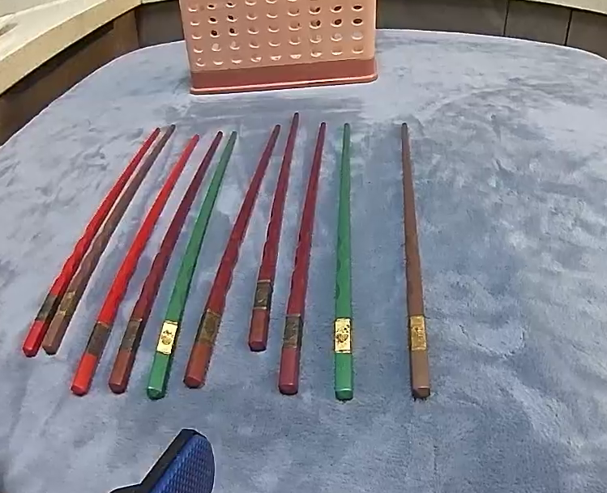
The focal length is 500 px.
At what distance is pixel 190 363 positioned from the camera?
212mm

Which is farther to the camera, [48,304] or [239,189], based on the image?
[239,189]

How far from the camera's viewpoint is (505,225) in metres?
0.27

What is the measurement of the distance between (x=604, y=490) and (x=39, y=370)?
0.26 meters

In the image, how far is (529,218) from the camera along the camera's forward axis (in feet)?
0.89

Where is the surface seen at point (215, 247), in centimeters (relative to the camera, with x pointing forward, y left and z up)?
(28.1, 5.0, 0.0)

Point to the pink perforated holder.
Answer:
(280,14)

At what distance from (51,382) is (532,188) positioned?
11.78 inches

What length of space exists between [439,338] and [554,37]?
0.81 meters

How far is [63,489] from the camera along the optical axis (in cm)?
17.3

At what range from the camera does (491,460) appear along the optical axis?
163mm

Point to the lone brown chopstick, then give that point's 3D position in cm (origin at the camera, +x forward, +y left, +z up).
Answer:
[412, 260], at (25.1, -5.5, -0.7)

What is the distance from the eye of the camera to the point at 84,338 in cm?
23.9

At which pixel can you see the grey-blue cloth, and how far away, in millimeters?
(577,253), 243 millimeters

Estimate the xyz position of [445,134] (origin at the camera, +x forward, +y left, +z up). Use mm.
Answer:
(359, -103, 85)

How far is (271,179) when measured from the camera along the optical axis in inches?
13.06

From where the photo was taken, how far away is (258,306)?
235mm

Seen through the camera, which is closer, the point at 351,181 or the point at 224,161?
the point at 351,181

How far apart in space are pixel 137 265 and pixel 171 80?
32.1 centimetres

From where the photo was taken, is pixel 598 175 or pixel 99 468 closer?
pixel 99 468
